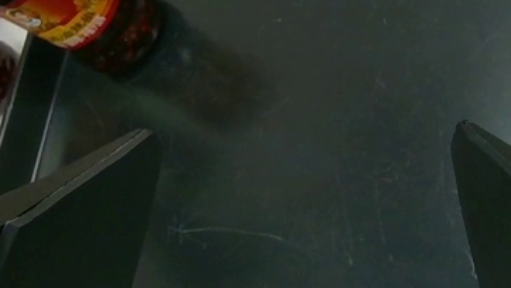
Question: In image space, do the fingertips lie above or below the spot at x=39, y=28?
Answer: below

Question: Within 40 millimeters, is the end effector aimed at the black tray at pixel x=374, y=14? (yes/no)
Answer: no

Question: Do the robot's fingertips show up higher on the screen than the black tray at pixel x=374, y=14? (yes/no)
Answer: no

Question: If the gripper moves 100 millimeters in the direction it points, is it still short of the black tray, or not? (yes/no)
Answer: yes

